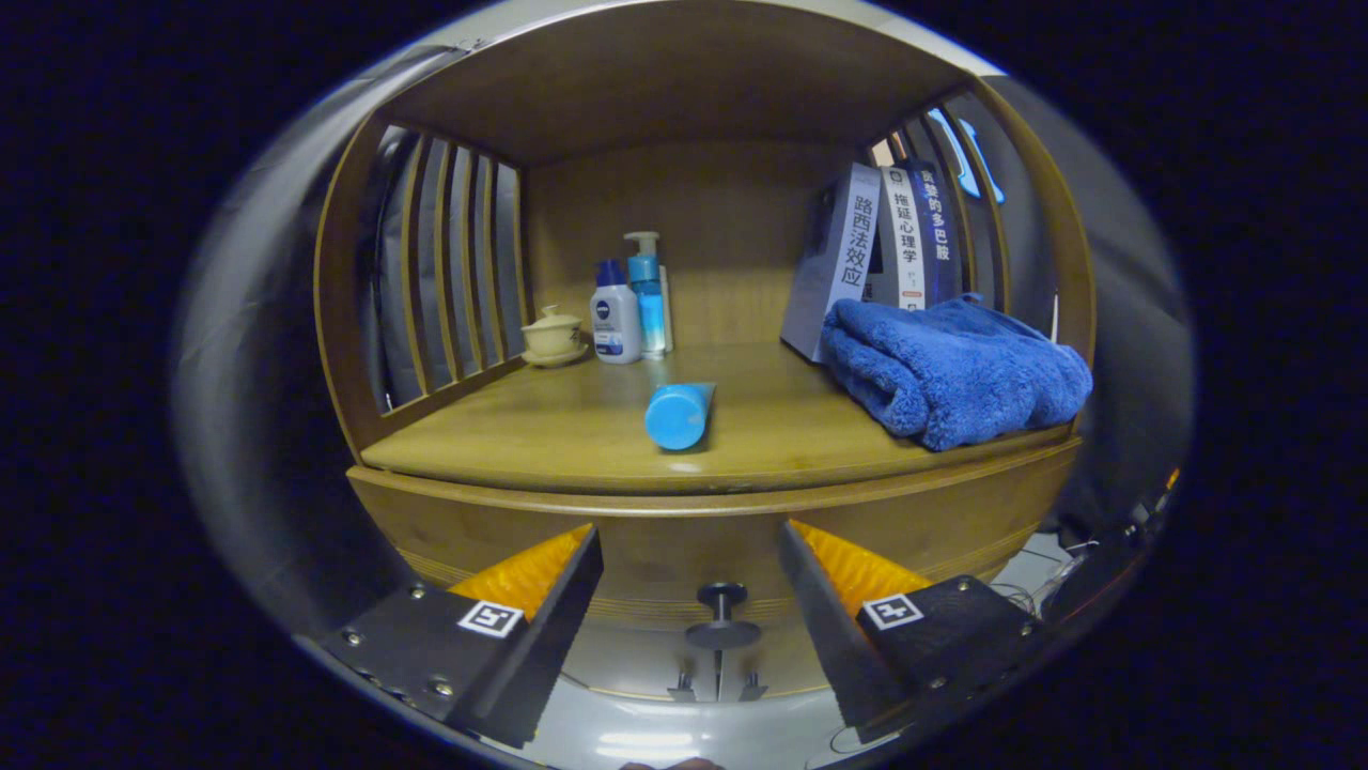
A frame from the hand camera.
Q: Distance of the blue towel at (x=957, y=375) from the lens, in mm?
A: 129 millimeters.
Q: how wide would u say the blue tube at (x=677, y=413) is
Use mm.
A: 30 millimeters.
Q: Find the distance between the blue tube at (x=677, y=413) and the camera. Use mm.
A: 168 millimeters.
